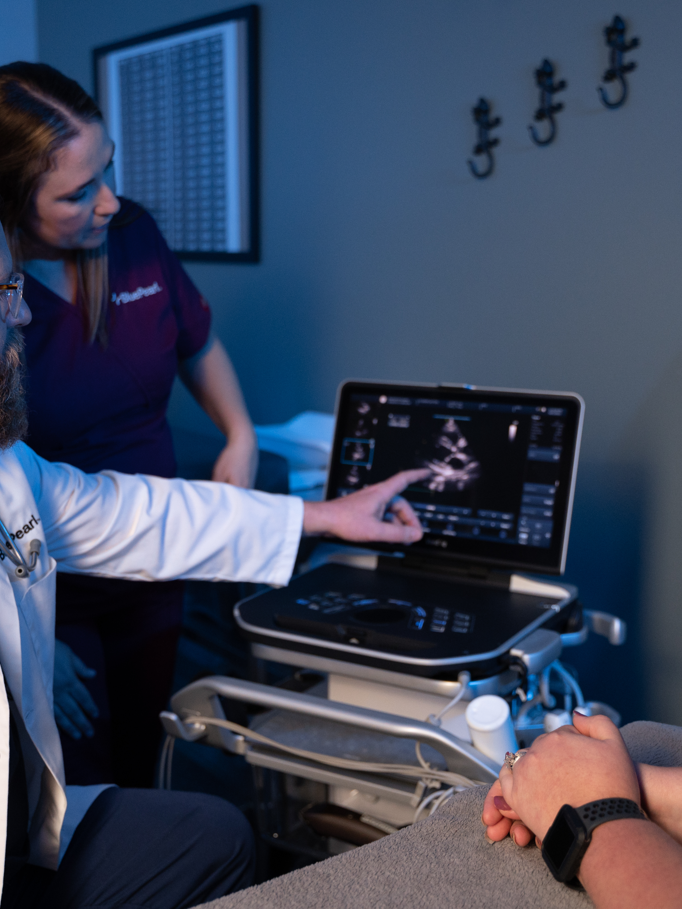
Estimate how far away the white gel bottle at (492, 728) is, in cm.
125.0
